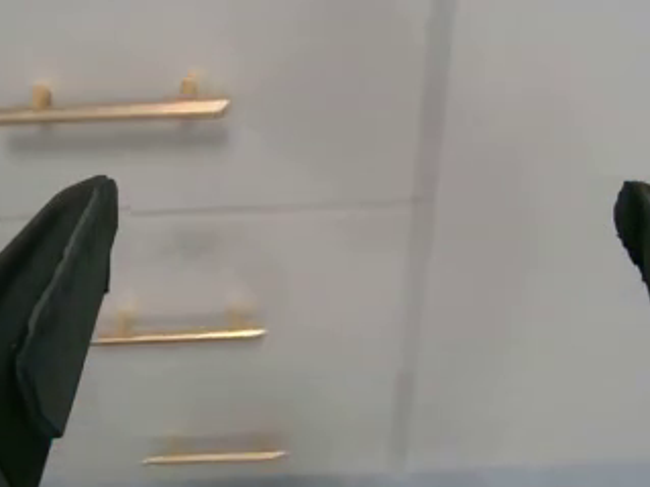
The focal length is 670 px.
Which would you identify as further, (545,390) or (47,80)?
(545,390)

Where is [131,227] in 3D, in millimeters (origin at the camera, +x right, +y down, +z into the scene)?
(-149, -13, 509)

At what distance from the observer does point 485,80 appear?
43.5 cm

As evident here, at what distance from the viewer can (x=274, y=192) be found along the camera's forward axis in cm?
49.6

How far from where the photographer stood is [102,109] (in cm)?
41.5

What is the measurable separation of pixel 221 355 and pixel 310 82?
31.5 centimetres

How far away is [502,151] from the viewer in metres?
0.482

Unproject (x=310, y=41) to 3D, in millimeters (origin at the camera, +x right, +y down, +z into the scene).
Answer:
(-9, -125, 405)

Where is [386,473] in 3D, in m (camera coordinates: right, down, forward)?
(0.082, 0.309, 0.905)

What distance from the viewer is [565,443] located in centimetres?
84.5

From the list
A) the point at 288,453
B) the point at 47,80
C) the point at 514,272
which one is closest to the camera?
the point at 47,80

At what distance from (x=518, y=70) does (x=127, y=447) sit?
59.7 cm

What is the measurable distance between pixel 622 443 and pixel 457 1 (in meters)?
0.685

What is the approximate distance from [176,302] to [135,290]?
0.122 ft

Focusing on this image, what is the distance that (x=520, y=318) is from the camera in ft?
2.104

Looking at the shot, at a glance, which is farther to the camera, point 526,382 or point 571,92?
point 526,382

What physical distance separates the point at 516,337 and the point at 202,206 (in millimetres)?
346

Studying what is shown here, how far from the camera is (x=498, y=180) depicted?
0.503 metres

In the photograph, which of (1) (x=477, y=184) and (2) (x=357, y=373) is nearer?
(1) (x=477, y=184)

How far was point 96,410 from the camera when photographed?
0.701 meters

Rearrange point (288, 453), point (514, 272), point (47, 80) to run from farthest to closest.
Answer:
point (288, 453) → point (514, 272) → point (47, 80)

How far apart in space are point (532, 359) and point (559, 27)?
1.281 ft

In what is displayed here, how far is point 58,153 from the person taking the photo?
0.454 m
